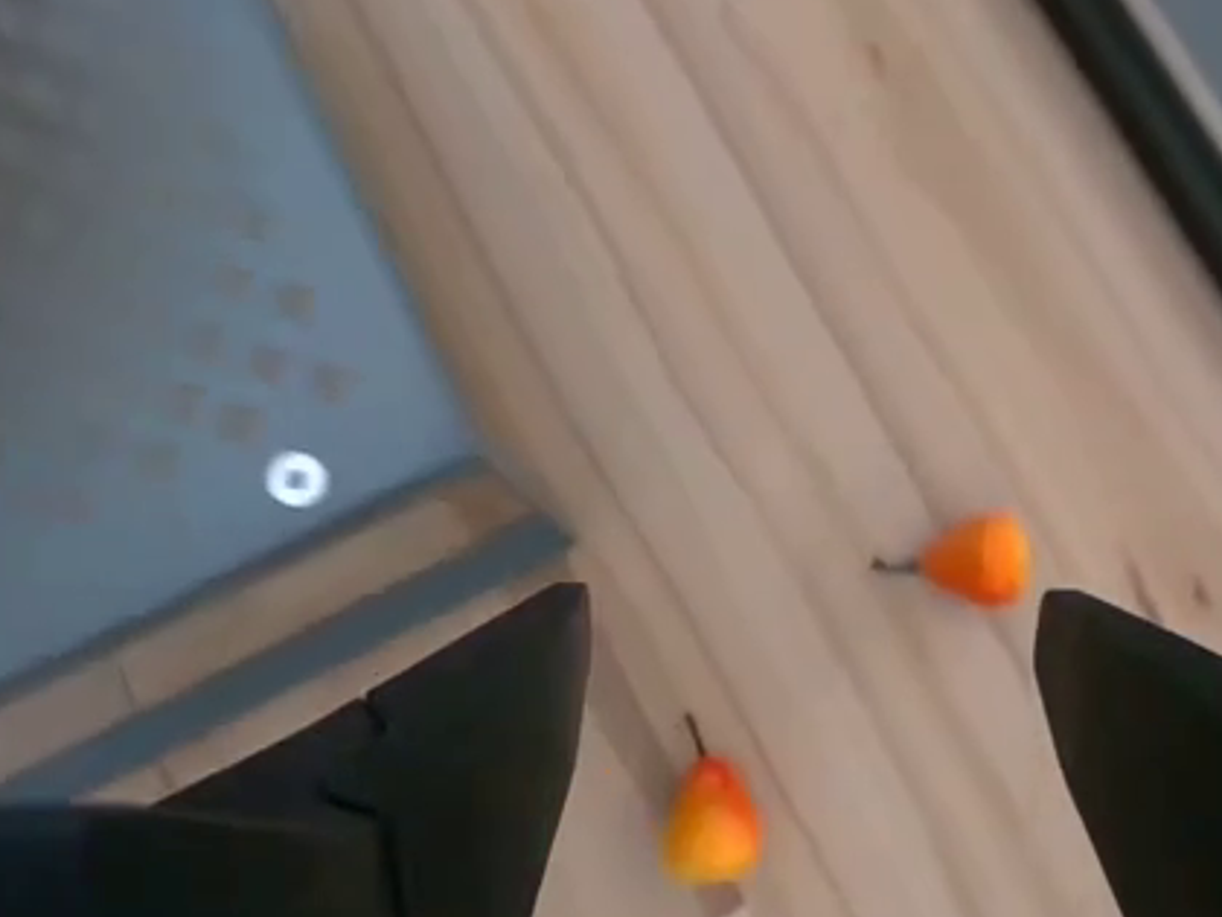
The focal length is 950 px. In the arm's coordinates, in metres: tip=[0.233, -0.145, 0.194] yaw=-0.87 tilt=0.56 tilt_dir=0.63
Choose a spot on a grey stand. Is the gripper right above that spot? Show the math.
Grey stand: pixel (21, 251)
Spot straight below the gripper: (747, 638)
Offset right in the image ~ -0.136 m
Offset up in the image ~ 0.065 m
Image right, in the arm's axes = (cos(yaw), sin(yaw)) = (cos(-0.87), sin(-0.87)) = (0.645, -0.764)
Image up, in the arm's axes = (-sin(yaw), cos(yaw)) = (0.764, 0.645)
Move = offset right * image right + offset up * image up = -0.136 * (0.645, -0.764) + 0.065 * (0.764, 0.645) = (-0.038, 0.146) m
Target = tip + move = (0.233, -0.145) + (-0.038, 0.146) = (0.195, 0.001) m
Length of the move = sqrt((-0.038)**2 + 0.146**2) = 0.151 m
Lined up (within 0.02 m)? 0.151 >= 0.02, so no
